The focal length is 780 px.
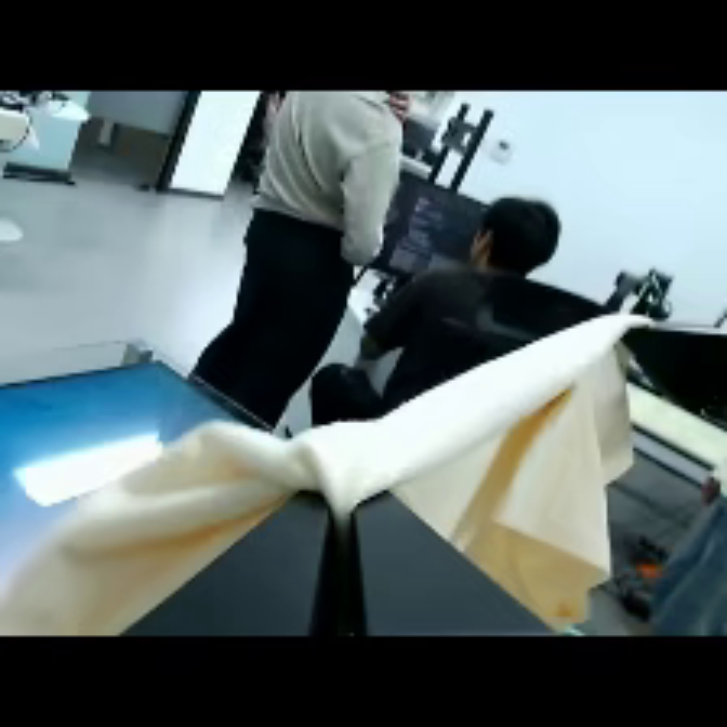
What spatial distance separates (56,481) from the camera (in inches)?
38.52

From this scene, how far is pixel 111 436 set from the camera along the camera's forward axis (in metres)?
1.117

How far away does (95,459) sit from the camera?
104.9 centimetres

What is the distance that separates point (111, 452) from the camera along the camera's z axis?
107.8cm

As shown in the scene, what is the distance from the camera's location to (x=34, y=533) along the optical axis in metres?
0.879

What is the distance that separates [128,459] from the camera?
107.5 cm

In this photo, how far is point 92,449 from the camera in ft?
3.508

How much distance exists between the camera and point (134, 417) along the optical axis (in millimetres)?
1189
